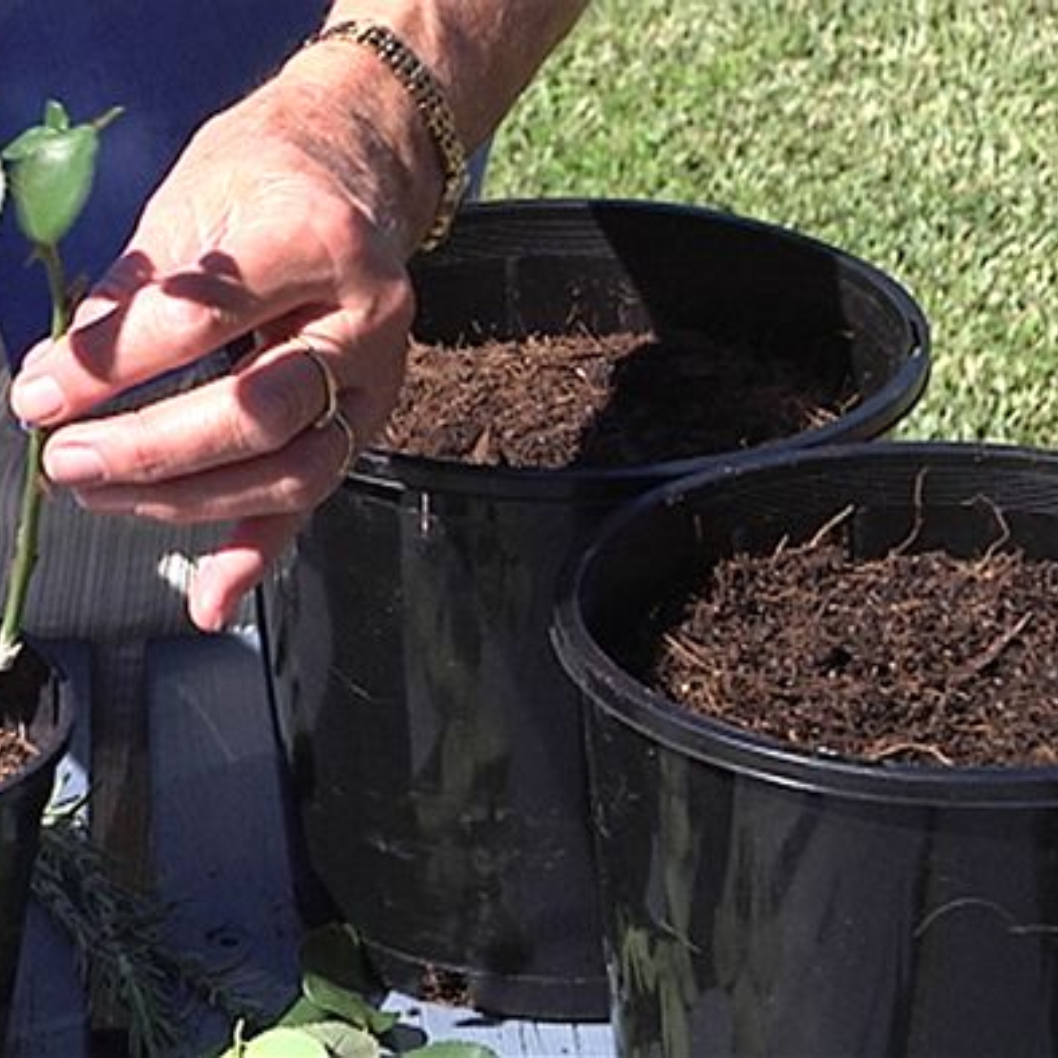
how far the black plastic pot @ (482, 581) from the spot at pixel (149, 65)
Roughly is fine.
Approximately 31 cm
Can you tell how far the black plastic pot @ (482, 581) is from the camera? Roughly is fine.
Approximately 158 cm
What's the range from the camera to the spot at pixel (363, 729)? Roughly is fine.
Approximately 164 cm
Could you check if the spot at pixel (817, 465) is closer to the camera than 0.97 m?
No
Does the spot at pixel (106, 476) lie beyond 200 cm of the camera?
No
